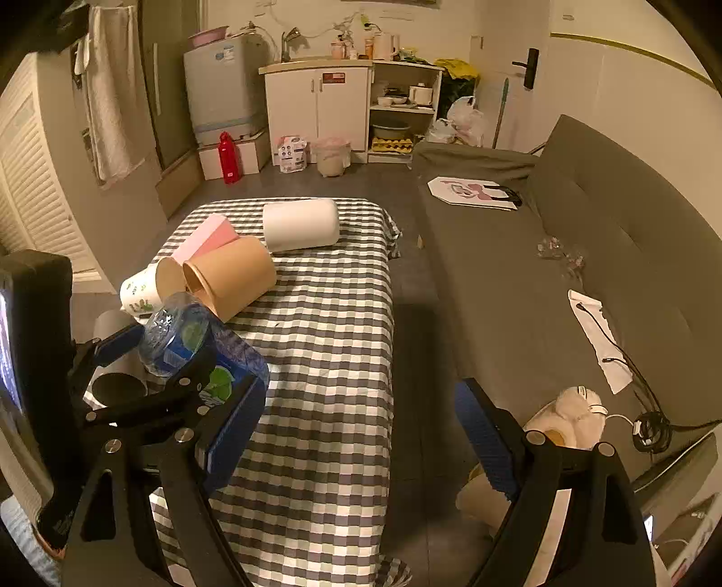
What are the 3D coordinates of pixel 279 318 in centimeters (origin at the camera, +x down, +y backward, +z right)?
(1.8, -31.5, -9.6)

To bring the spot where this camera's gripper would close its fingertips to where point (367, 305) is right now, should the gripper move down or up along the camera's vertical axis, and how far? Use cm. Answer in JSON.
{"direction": "up", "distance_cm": 3.3}

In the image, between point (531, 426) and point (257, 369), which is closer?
point (257, 369)

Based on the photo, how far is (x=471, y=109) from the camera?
152.6cm

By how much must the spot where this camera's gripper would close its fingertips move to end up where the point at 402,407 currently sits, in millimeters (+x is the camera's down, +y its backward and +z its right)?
(261, -617, 115)

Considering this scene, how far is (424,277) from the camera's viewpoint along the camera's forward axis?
1.09 m

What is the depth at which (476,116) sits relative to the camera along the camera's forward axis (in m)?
1.51

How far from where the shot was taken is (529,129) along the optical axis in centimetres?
104.6

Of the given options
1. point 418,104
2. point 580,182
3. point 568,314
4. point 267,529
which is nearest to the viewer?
point 267,529

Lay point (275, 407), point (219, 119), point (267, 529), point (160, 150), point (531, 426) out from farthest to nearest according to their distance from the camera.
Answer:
point (219, 119) → point (160, 150) → point (531, 426) → point (275, 407) → point (267, 529)

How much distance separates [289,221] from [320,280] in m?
0.09

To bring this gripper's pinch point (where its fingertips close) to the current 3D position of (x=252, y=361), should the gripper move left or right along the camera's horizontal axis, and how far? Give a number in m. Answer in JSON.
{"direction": "left", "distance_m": 0.091}

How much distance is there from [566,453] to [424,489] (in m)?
0.69

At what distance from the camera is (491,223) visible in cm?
83.8

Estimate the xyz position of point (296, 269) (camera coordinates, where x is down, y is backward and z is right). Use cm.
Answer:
(-4.6, -37.2, -8.8)

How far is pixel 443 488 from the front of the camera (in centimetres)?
58.6

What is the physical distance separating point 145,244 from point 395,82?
2007 mm

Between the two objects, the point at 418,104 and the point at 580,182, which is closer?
the point at 580,182

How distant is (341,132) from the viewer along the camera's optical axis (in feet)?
5.56

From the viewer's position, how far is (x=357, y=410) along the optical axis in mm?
246

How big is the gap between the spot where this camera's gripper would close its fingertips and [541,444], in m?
0.09

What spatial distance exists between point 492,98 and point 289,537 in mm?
2156

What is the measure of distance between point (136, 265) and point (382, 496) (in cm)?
158.5

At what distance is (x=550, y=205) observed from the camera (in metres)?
0.82

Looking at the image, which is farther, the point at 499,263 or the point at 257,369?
the point at 499,263

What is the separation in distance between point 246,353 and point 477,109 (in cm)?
218.8

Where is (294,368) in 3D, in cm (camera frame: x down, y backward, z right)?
(6.7, -27.3, -6.7)
